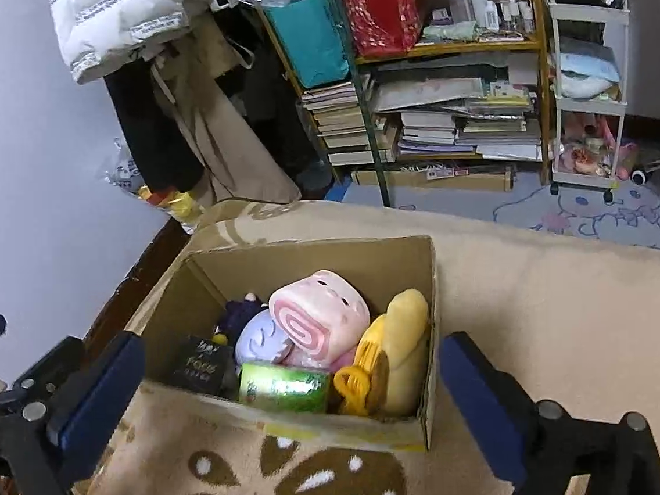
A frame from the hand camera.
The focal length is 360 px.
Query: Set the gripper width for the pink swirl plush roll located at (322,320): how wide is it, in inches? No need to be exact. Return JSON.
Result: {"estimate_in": 3}
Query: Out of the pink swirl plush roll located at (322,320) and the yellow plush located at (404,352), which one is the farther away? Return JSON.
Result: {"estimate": "pink swirl plush roll"}
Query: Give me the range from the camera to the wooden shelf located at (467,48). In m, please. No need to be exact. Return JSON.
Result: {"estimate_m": 0.67}
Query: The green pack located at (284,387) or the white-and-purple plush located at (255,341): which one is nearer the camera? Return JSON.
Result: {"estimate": "green pack"}
